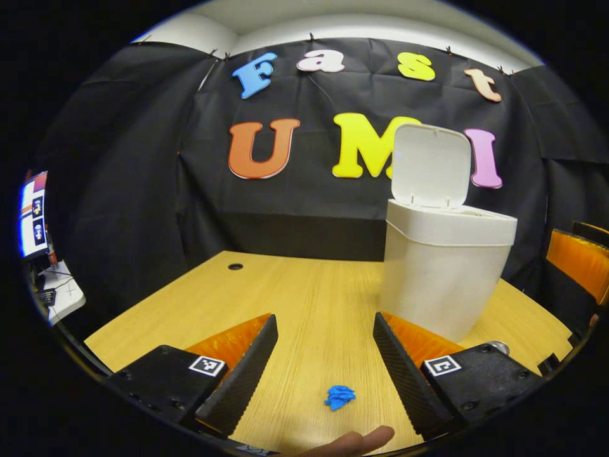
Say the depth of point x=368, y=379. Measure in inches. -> 8.6 in
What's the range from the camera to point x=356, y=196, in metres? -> 0.717 m
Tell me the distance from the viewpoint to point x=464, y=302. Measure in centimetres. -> 21.2 cm
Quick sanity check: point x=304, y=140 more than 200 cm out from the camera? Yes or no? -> No
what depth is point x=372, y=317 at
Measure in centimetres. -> 38.2 cm
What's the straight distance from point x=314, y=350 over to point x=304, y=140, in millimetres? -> 759 mm
